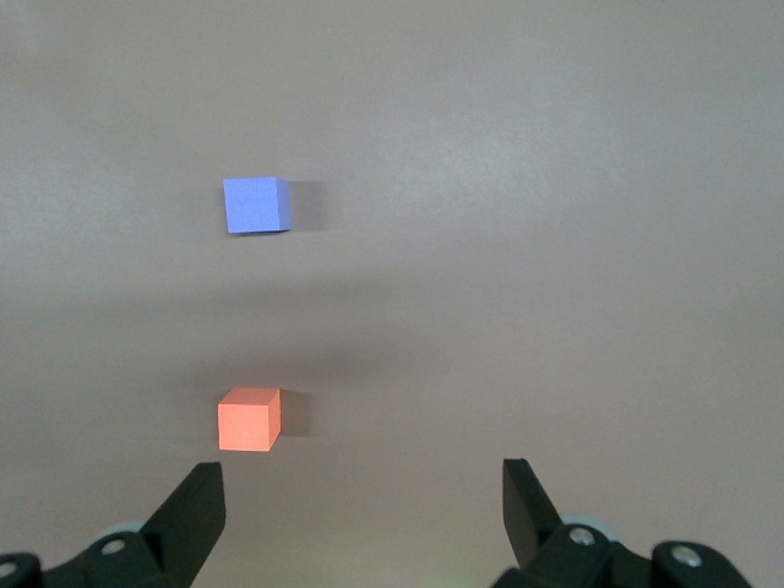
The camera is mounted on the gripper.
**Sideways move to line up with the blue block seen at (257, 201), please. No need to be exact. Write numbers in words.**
fourteen centimetres to the left

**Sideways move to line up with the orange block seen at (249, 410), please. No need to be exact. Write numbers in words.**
sixteen centimetres to the left

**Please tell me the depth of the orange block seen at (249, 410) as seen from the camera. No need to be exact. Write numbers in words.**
fifty-seven centimetres

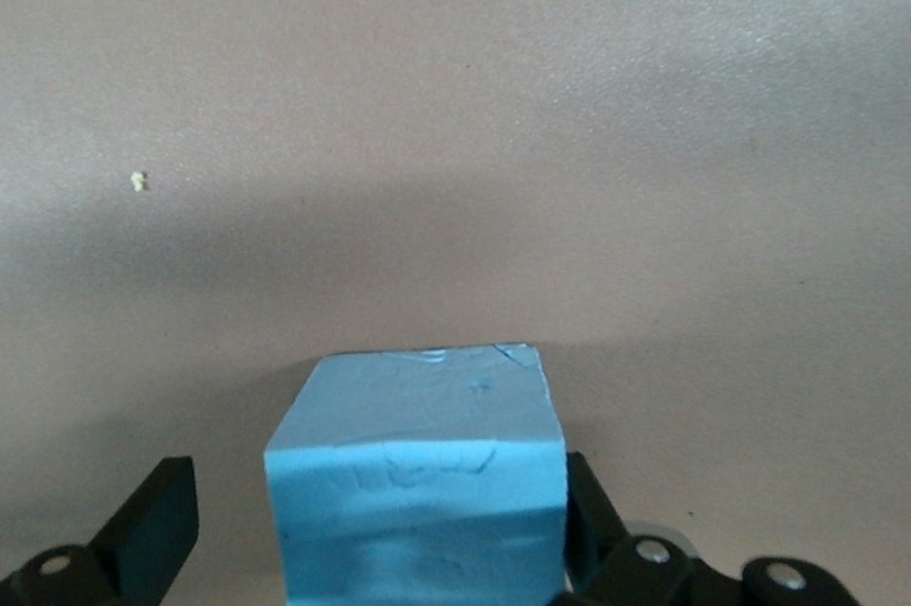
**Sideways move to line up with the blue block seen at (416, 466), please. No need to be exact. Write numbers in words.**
one centimetre to the right

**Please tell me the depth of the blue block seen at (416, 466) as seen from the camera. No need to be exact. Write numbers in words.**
twelve centimetres

